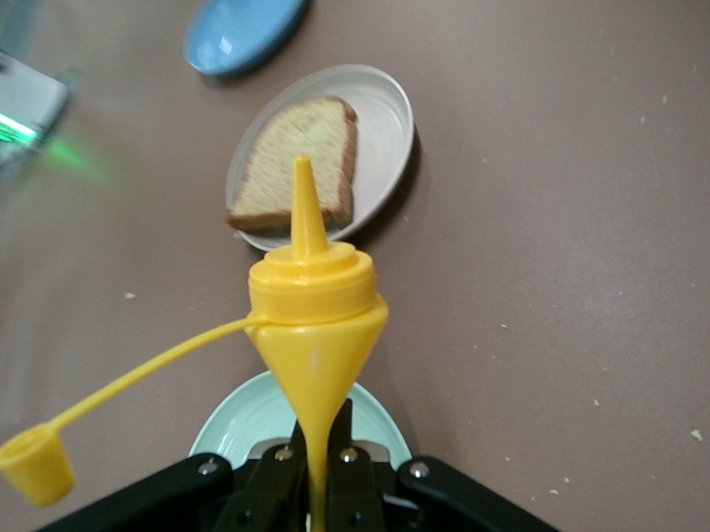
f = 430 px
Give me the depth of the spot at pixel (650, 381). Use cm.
About 23.6 centimetres.

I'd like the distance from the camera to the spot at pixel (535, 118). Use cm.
About 33.4 centimetres.

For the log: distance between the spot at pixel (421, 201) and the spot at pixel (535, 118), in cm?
I get 10.9 centimetres.

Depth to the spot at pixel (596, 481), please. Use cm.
I'd estimate 23.1 centimetres.

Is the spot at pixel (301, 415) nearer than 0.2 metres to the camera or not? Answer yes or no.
Yes.

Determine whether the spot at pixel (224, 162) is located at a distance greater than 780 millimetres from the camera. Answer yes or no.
No.

